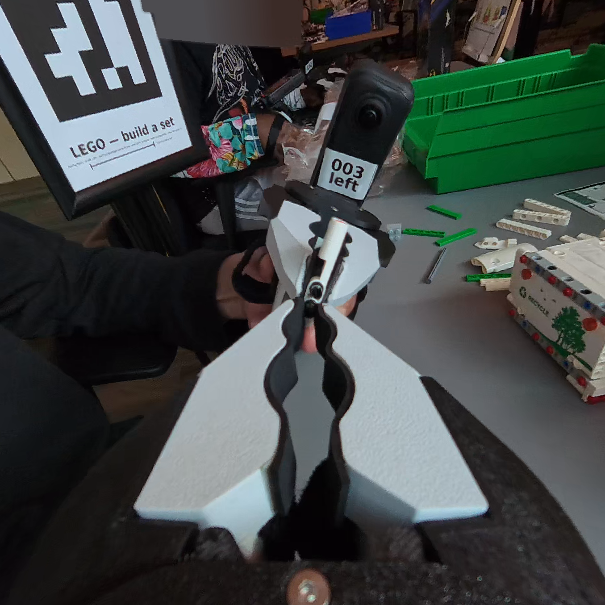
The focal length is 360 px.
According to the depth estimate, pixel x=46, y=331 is 0.398 metres from the camera.
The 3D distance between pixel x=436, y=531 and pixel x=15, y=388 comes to 0.341 metres.
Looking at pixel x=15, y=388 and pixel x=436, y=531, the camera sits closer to pixel x=436, y=531.
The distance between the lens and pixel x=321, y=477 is 0.209 metres.
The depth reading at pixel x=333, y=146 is 0.265 metres.
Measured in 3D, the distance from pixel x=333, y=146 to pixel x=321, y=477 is 0.222 metres.
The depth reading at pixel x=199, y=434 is 0.077 metres.
